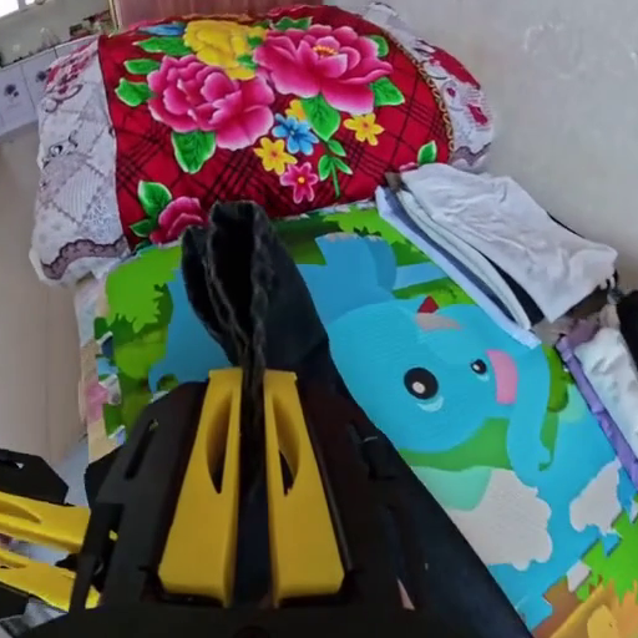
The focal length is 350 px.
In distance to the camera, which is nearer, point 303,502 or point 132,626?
point 132,626

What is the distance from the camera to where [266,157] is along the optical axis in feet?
2.330

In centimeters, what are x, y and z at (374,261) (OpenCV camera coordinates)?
(11.6, -12.1, 73.2)

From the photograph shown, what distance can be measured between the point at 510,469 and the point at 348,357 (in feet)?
1.019

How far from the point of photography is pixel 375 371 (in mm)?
550

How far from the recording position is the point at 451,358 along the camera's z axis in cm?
58.9

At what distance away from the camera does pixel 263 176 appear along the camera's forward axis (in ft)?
2.325

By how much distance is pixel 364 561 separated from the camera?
0.057 metres

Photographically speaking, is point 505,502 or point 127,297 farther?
point 127,297

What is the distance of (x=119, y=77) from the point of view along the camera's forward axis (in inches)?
25.86

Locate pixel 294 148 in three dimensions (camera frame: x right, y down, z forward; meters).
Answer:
(-0.042, -0.377, 0.739)

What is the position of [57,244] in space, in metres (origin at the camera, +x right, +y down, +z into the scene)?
(-0.496, -0.165, 0.556)

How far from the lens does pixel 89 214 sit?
1.863 feet

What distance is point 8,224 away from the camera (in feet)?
6.632

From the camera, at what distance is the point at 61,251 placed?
564 millimetres

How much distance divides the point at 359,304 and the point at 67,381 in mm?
1327

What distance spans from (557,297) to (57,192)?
969mm

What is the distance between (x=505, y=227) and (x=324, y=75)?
1.840ft

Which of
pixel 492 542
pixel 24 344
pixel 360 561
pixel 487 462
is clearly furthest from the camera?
pixel 24 344

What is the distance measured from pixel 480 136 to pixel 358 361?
0.846 meters

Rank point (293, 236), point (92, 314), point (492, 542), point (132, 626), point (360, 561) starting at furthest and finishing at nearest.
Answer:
point (293, 236)
point (92, 314)
point (492, 542)
point (360, 561)
point (132, 626)

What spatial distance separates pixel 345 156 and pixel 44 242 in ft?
2.214
